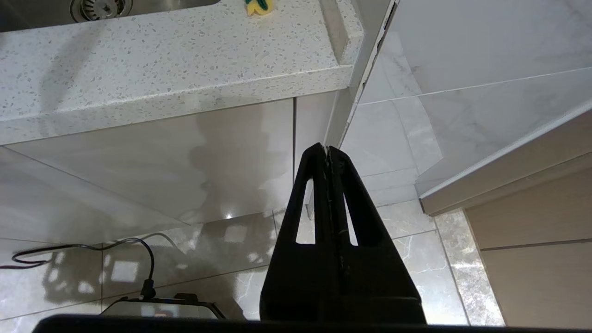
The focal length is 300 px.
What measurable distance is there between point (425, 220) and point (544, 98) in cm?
71.9

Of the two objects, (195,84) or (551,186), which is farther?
(551,186)

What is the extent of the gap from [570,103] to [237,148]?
562 mm

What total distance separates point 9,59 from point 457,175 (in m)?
0.97

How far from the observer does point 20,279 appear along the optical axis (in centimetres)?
102.2

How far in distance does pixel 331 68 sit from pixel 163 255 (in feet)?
3.25

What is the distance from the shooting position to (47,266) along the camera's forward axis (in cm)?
103.4

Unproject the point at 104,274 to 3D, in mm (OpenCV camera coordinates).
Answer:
(-689, 374, 1036)

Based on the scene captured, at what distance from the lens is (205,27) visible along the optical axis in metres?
0.31

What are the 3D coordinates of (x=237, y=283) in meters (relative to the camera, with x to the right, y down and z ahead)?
(-0.218, 0.400, 1.035)

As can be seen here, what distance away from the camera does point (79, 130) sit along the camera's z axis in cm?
31.5

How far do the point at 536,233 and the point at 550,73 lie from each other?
63.6cm

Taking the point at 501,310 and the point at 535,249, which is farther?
the point at 501,310

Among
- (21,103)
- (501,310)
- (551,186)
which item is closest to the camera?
(21,103)

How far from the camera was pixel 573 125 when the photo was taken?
54.7 cm

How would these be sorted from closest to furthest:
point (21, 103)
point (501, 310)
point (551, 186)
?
point (21, 103) < point (551, 186) < point (501, 310)

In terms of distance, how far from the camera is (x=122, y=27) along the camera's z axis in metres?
0.31

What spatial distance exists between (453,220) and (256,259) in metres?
0.74

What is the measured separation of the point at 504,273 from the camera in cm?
101.6

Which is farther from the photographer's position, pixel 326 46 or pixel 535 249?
pixel 535 249

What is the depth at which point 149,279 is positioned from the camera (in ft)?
3.14

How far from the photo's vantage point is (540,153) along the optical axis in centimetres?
62.4

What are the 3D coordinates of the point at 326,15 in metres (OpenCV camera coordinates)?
(0.026, -0.154, 0.302)
